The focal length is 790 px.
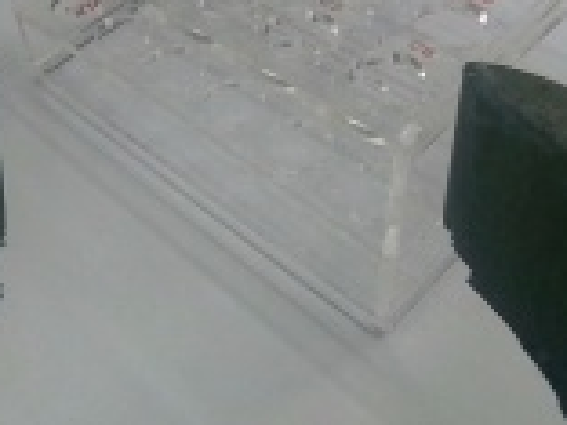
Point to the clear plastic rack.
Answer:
(274, 59)

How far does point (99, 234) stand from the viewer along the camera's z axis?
233 mm

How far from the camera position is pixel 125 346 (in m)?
0.21

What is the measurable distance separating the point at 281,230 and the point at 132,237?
0.04m

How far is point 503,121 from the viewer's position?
0.309ft

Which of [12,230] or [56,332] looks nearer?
[56,332]

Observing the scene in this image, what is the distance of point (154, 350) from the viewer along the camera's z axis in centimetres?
21.1

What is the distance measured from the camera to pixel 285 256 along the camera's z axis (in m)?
0.23

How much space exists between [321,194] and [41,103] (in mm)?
108

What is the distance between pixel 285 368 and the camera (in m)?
0.21

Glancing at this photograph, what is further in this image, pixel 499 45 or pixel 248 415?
pixel 248 415

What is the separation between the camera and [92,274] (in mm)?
224

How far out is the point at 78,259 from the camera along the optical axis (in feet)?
0.75

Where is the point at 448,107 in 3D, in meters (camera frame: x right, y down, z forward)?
(0.033, -0.022, 0.165)

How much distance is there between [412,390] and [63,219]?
0.361 feet

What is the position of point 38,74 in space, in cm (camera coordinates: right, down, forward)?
(-8.9, -5.0, 27.5)

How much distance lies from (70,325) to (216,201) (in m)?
0.06

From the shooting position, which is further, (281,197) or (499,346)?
(281,197)
